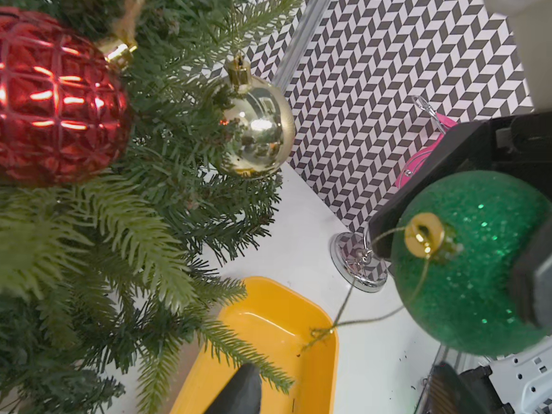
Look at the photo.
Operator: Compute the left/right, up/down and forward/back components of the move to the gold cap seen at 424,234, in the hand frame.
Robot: Right 1.3 inches, up 1.3 inches, forward 0.7 inches.
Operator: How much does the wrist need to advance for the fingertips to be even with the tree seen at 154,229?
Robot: Around 2.0 inches.
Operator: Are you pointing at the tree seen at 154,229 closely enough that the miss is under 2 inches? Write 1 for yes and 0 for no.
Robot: 0
